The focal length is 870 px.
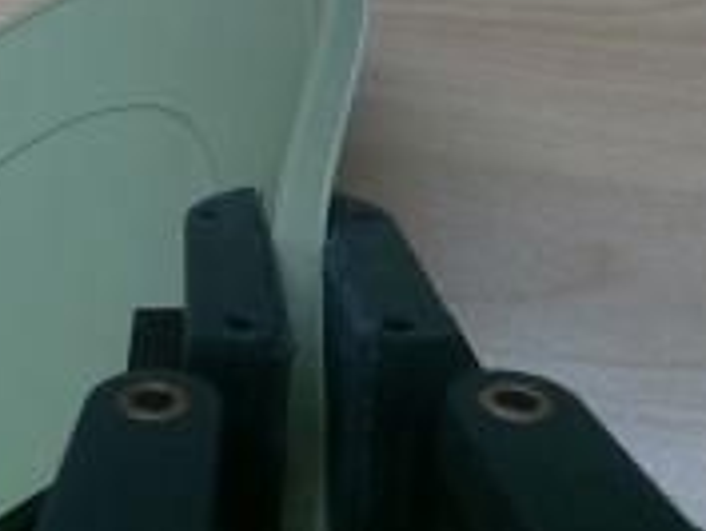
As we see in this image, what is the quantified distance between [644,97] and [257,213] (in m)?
0.091

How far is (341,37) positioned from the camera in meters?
0.110

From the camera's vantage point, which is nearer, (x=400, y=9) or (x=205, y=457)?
(x=205, y=457)

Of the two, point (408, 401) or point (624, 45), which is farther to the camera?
point (624, 45)

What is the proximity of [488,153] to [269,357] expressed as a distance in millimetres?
98

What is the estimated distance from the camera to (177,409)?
0.071 meters

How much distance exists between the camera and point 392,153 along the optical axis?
0.552 feet

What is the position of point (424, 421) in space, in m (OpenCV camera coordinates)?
(0.006, 0.014, 0.081)

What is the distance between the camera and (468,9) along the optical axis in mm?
178

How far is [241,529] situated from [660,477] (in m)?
0.083

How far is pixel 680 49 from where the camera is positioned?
16.8 cm

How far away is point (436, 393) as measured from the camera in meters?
0.081

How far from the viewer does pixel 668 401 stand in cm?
14.6

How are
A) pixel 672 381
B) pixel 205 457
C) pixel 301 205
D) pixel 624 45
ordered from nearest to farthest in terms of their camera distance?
pixel 205 457, pixel 301 205, pixel 672 381, pixel 624 45

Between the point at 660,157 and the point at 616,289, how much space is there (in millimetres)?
26

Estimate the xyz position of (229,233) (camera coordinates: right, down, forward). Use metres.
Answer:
(-0.014, -0.004, 0.096)

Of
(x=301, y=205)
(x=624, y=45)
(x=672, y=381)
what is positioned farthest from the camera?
(x=624, y=45)

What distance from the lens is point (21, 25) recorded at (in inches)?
7.28

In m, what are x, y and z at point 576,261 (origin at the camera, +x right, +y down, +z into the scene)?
(0.037, -0.001, 0.156)

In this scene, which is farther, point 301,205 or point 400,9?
point 400,9

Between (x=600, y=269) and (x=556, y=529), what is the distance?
0.099 metres

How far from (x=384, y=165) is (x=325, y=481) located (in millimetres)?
89

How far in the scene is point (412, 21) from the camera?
0.179 m
